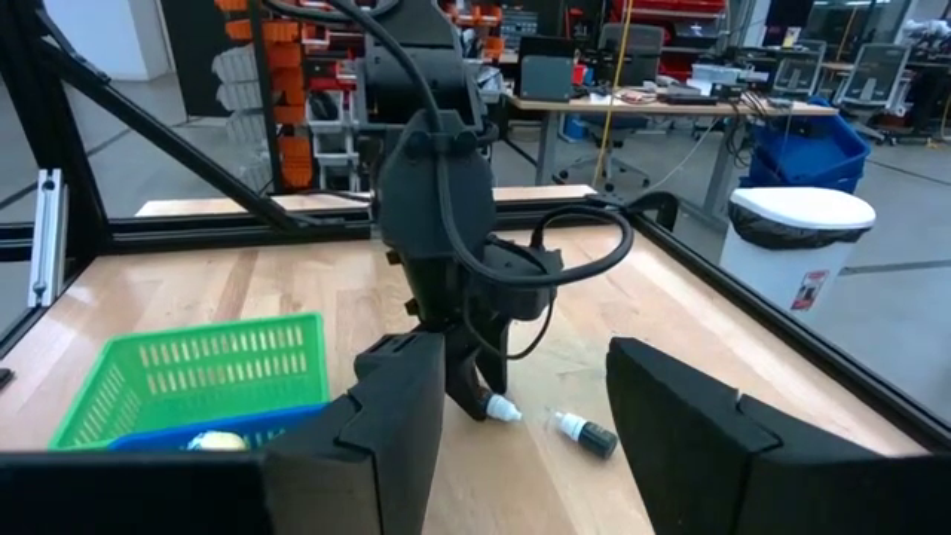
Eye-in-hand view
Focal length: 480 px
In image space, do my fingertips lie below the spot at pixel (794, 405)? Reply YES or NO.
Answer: NO
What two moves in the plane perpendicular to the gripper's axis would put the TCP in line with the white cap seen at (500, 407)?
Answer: right: 5 millimeters, then down: 176 millimeters
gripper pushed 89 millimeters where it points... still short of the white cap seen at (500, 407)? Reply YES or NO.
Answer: YES
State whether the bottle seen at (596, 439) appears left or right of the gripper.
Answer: right
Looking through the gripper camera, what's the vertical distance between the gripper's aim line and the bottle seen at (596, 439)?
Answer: down: 182 millimeters
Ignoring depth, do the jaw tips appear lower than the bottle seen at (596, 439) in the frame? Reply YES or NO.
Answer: NO
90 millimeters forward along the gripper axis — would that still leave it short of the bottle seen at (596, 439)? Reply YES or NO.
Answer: YES
